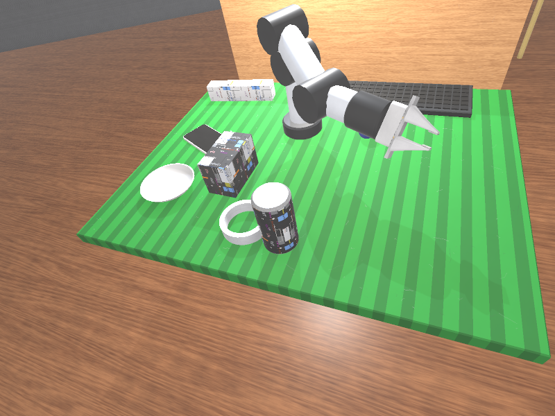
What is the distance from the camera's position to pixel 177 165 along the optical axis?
0.788m

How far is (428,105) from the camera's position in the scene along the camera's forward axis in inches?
31.71

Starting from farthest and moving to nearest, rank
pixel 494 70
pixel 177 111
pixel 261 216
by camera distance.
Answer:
pixel 177 111 → pixel 494 70 → pixel 261 216

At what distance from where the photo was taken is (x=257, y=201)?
522 millimetres

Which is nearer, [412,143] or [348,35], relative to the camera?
[412,143]

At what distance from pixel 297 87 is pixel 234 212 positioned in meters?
0.268

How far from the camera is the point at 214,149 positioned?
2.308 feet

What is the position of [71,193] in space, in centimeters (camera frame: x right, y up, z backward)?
(-113.9, 8.2, -182.6)

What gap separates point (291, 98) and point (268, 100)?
0.735 feet

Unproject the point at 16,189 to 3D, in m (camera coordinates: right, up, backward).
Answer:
(-1.524, 0.107, -1.931)

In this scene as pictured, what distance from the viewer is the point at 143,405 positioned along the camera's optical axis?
1.028 m

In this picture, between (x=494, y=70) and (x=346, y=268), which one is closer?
(x=346, y=268)

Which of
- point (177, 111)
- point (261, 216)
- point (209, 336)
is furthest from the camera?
point (177, 111)

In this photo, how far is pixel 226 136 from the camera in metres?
0.730

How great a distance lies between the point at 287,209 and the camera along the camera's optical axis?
52.1cm

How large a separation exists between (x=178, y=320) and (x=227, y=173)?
30.30 inches

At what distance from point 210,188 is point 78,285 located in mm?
1023

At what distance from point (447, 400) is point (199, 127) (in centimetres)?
102.0

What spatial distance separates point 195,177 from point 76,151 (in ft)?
5.730

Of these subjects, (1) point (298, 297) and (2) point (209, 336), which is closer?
(1) point (298, 297)

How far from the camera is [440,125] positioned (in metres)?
0.772

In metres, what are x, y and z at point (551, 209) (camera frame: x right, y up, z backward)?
(1.061, -0.007, -1.279)

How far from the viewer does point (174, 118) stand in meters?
2.211
